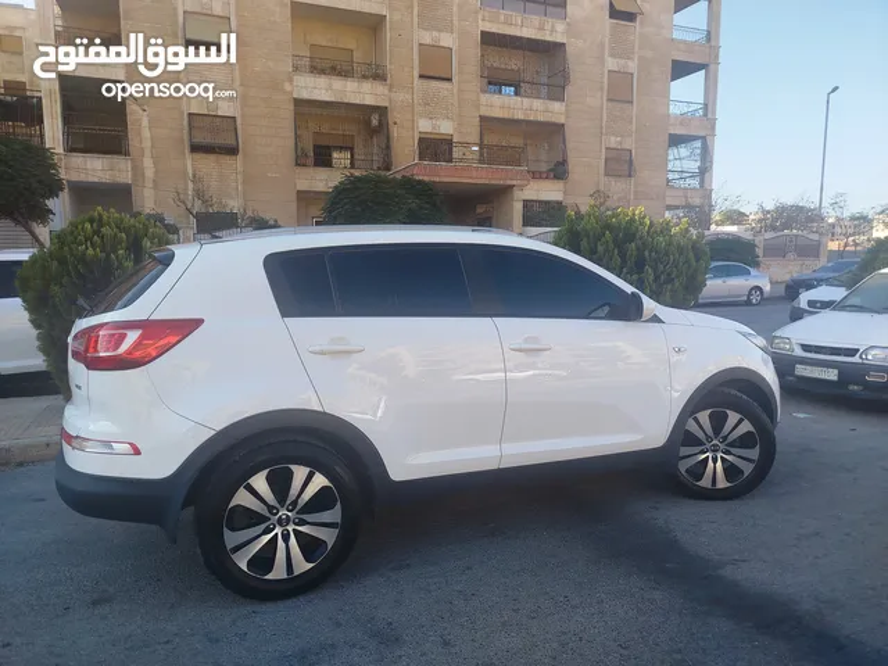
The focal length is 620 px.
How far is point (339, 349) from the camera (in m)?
2.652
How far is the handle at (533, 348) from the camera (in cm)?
314.7
